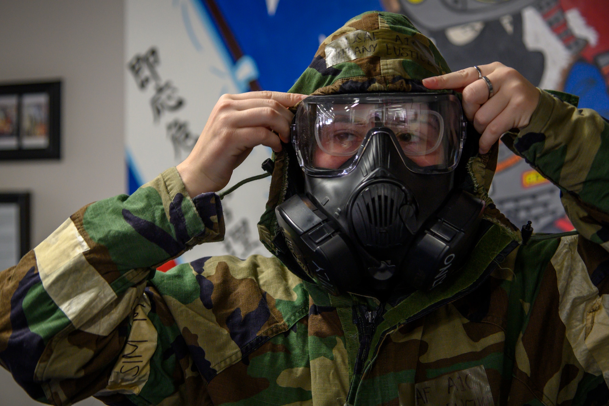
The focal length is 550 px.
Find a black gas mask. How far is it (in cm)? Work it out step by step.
Pixel: (379, 191)
Edges: (375, 295), (383, 94)
Apparent size = sqrt((383 - 375)^2 + (295 - 94)^2) = 201 px
True size: about 21.4 cm
Distance from the camera = focal length * true size / apparent size = 550 * 21.4 / 201 = 58.6 cm
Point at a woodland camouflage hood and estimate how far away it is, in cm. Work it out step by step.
Pixel: (375, 71)
Edges: (276, 254), (419, 33)
Apparent size = sqrt((419 - 276)^2 + (254 - 33)^2) = 263 px
True size: about 30.8 cm
Distance from the camera = focal length * true size / apparent size = 550 * 30.8 / 263 = 64.4 cm
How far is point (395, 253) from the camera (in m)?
0.574
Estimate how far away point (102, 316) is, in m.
0.553
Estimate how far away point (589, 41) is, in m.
0.860
